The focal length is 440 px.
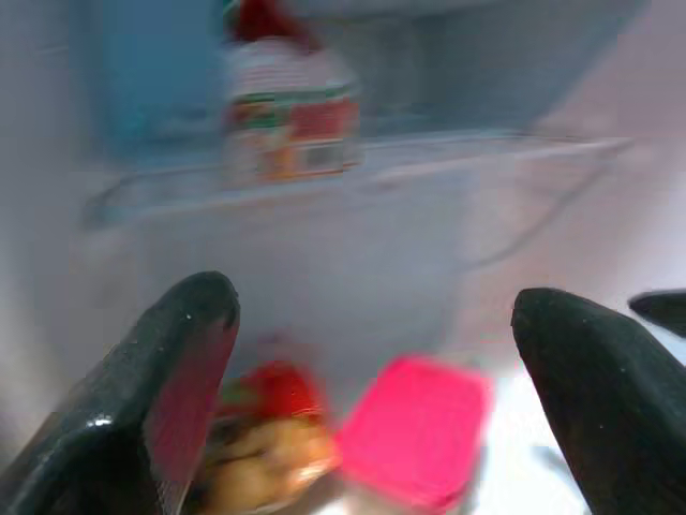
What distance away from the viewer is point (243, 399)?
278 millimetres

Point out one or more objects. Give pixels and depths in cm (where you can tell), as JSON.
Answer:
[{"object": "carton", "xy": [291, 119], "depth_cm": 22.9}, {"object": "pink-lidded container", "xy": [413, 430], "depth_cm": 22.9}, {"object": "wire shelf", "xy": [461, 156]}]

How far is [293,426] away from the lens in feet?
0.838

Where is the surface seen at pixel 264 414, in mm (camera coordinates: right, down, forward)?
(-50, 94, 263)

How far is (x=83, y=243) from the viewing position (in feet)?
0.600

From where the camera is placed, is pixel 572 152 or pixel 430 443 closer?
pixel 430 443

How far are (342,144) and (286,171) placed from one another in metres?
0.036

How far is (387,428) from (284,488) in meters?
0.070

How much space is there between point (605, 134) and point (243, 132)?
10.54 inches

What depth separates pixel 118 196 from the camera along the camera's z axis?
0.740 feet

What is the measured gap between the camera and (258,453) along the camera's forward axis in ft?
0.803

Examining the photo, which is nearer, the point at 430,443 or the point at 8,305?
the point at 8,305

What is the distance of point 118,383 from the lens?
59 mm

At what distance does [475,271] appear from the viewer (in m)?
0.434

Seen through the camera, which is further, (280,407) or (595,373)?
(280,407)

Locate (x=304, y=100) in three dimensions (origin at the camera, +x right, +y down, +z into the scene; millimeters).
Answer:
(-22, -84, 227)

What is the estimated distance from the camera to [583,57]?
1.060 ft

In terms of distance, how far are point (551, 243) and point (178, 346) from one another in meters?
0.385
